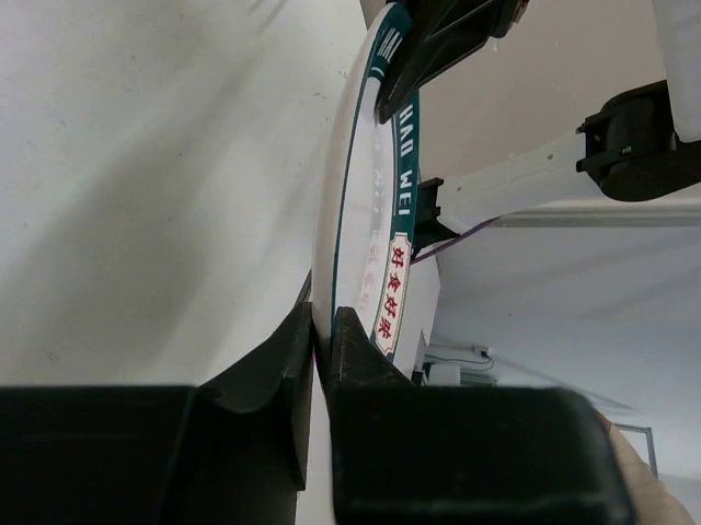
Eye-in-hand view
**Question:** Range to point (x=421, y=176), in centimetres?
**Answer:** roughly 100.1 centimetres

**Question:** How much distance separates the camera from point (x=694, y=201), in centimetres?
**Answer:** roughly 79.8 centimetres

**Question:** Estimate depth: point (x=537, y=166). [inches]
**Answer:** roughly 18.9 inches

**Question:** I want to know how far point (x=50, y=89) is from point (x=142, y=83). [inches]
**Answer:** roughly 2.7 inches

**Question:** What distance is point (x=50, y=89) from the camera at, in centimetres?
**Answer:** roughly 24.5 centimetres

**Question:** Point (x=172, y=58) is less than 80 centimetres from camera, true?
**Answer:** yes

